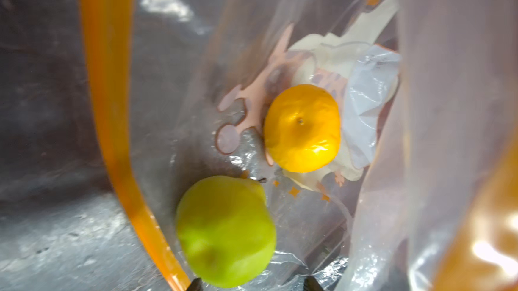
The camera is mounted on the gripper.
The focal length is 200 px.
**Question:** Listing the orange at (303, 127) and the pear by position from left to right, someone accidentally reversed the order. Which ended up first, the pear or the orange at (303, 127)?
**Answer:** The orange

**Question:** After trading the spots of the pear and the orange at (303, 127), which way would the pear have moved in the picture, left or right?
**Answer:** Right

